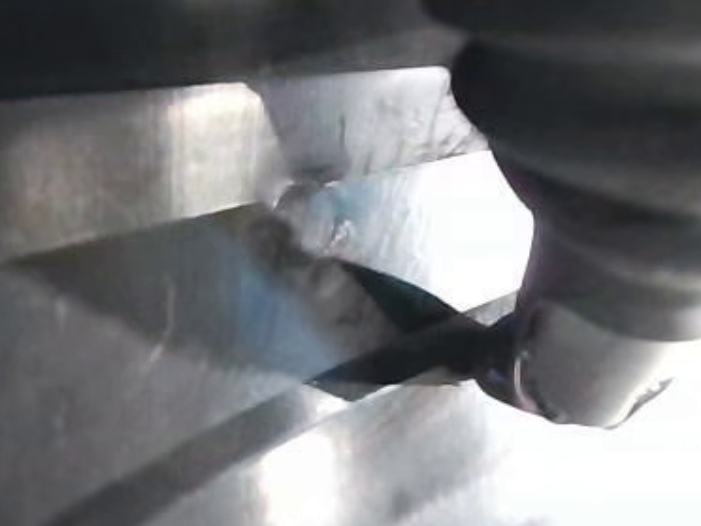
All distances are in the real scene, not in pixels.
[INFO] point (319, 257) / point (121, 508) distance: 0.057 metres
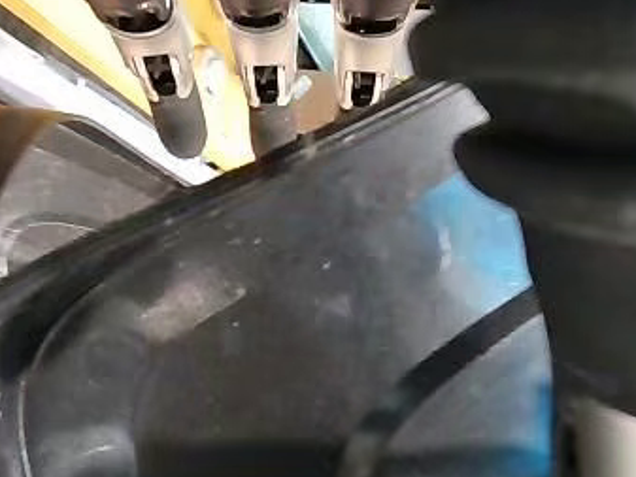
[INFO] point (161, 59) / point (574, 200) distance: 0.106 metres
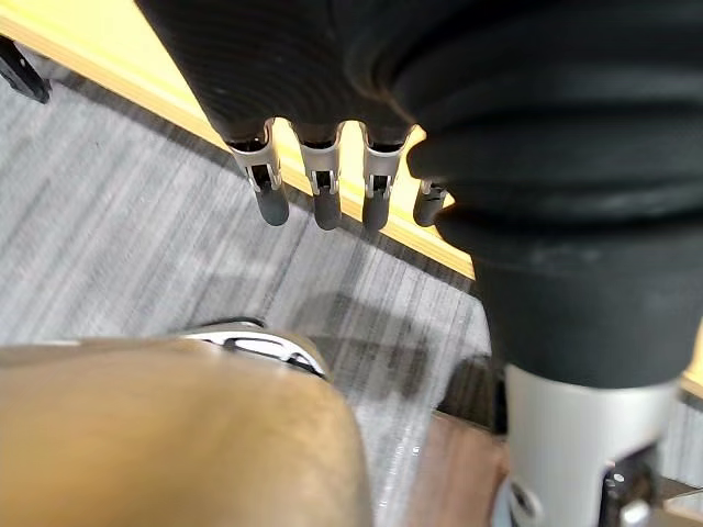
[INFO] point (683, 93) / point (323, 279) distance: 0.547 metres
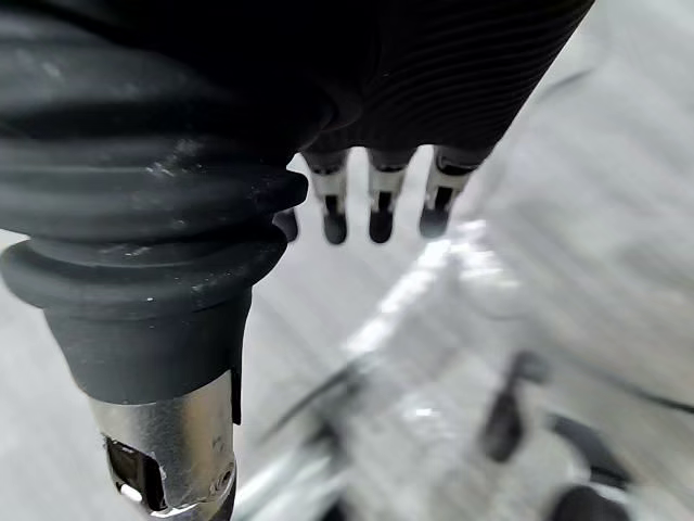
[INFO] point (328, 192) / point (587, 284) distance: 0.627 metres
